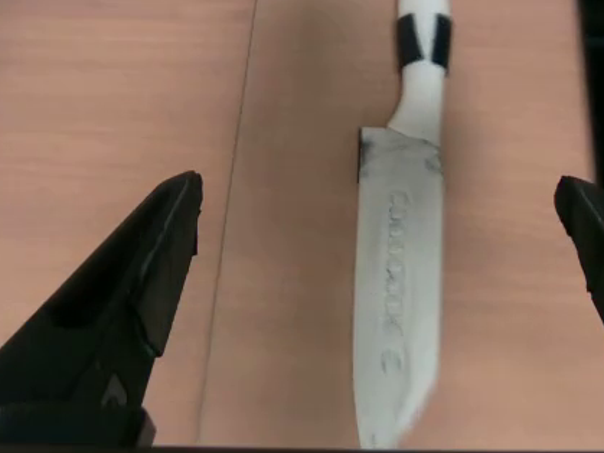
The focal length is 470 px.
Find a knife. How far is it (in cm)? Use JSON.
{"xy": [401, 185], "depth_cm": 24.3}
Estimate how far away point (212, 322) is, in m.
0.240
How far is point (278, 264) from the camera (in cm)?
24.8
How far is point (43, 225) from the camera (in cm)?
26.1
